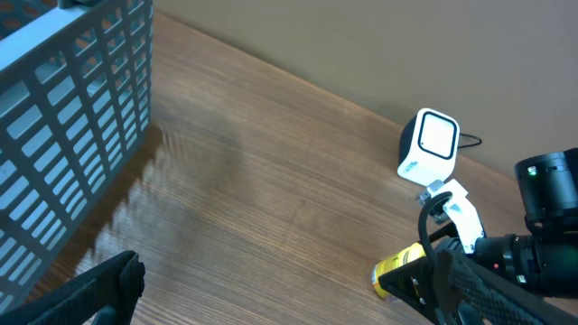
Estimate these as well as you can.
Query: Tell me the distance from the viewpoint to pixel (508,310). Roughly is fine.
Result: 6 cm.
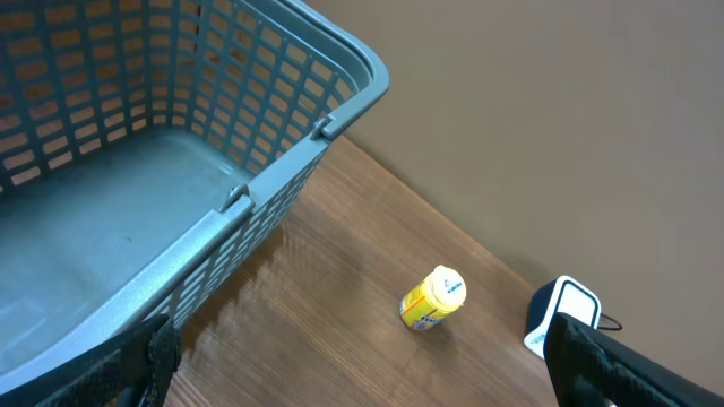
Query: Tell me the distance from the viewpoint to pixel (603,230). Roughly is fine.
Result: 61 cm.
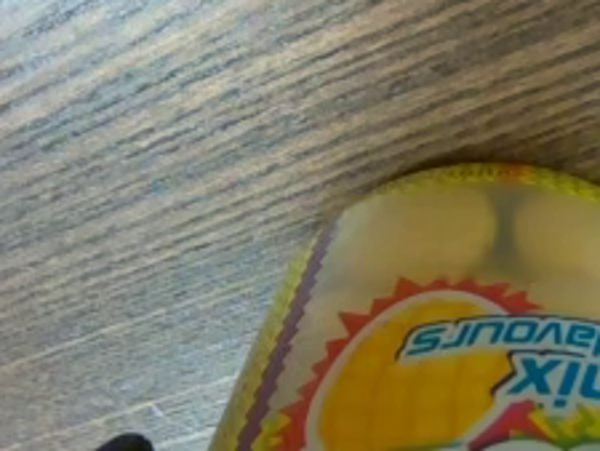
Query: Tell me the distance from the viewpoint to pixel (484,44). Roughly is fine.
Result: 9 cm.
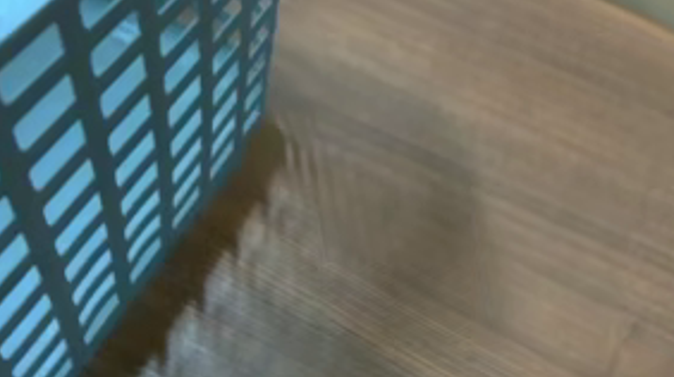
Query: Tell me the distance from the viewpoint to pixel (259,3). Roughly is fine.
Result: 40 cm.
